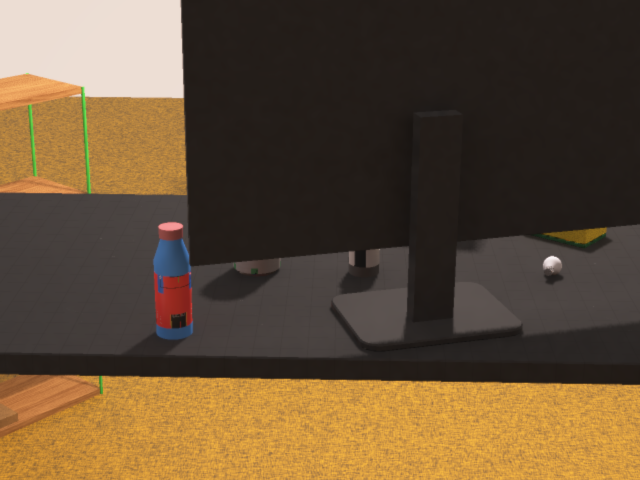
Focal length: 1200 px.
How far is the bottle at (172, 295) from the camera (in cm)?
152.8
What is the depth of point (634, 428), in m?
2.931
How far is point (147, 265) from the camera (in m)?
1.750
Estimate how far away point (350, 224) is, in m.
1.498
